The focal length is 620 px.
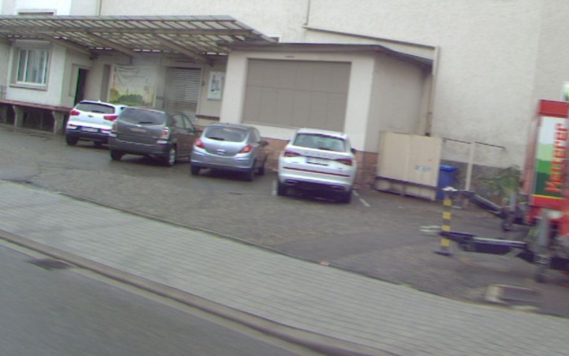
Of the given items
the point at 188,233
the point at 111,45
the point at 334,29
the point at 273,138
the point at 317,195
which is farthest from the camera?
the point at 111,45

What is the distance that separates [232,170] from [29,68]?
84.0 feet

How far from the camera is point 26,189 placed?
13235 mm

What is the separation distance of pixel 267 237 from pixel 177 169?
408 inches

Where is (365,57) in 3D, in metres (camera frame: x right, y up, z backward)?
(2.53, 3.58, -19.09)

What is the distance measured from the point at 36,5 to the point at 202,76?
12.2m

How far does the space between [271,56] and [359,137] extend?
187 inches

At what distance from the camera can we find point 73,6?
34.1m

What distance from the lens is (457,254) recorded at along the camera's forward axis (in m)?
9.36

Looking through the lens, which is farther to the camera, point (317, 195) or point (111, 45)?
point (111, 45)

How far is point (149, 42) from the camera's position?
2906 cm

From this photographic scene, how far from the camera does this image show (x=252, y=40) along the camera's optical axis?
23222mm

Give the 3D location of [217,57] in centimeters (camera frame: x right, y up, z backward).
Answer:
(-280, 510, -2822)

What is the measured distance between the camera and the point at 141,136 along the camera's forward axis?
1856 centimetres

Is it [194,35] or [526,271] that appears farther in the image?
[194,35]

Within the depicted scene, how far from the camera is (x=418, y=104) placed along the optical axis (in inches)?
828

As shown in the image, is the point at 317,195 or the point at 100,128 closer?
the point at 317,195

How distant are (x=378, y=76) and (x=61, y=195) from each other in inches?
401

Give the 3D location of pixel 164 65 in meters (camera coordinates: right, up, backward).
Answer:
(-5.59, 5.20, -31.46)

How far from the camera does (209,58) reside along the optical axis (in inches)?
1126

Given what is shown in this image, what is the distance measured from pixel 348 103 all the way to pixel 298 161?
18.3ft

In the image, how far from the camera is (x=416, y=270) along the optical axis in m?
8.03

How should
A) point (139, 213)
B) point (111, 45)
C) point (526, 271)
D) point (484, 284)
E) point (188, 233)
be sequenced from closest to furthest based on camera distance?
point (484, 284) < point (526, 271) < point (188, 233) < point (139, 213) < point (111, 45)
